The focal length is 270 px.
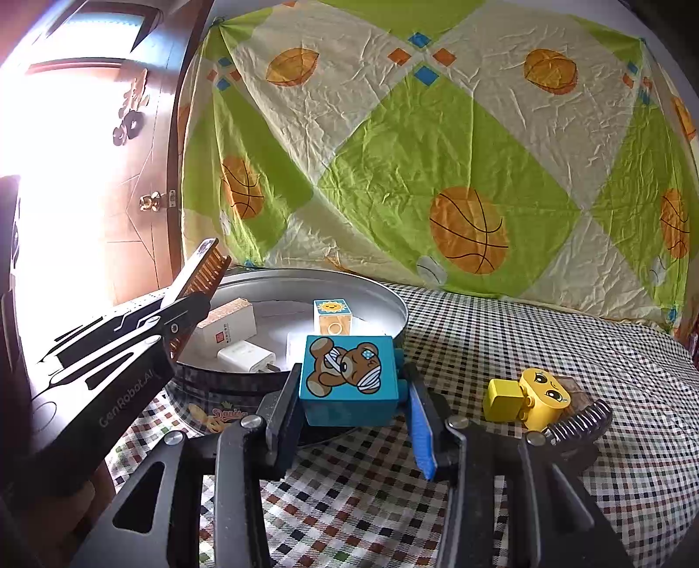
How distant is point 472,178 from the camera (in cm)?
40.8

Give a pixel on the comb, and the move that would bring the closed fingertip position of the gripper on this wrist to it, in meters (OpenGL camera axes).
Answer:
(205, 266), offset (-0.099, 0.059, -0.030)

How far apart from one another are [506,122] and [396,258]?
0.358 meters

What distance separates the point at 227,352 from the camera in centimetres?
23.6

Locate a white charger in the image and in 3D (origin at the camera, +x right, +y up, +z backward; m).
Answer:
[244, 356], at (-0.100, -0.052, -0.233)

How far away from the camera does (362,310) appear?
0.355 meters

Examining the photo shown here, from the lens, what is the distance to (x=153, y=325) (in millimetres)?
101

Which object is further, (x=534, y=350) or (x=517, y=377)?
(x=534, y=350)

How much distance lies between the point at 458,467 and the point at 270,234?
60.9 centimetres

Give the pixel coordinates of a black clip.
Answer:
(576,424)

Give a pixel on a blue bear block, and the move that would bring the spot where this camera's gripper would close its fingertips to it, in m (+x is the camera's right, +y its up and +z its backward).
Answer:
(349,375), offset (-0.002, 0.008, 0.029)

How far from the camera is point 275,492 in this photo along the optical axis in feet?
0.429

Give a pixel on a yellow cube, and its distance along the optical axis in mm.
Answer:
(502, 400), 183 mm

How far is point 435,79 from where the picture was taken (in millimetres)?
359

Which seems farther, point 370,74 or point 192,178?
point 192,178

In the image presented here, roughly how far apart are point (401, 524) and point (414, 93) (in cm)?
59.2

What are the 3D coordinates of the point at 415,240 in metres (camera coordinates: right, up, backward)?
(0.120, 0.114, -0.492)

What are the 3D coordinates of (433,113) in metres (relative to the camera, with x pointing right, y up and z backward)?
(0.148, 0.344, -0.388)

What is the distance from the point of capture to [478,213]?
1.398ft

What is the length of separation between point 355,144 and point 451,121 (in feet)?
0.627

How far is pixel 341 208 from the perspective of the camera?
0.527 m

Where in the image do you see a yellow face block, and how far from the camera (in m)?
(541, 397), 0.170 m

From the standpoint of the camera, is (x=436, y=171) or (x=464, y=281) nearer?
(x=436, y=171)
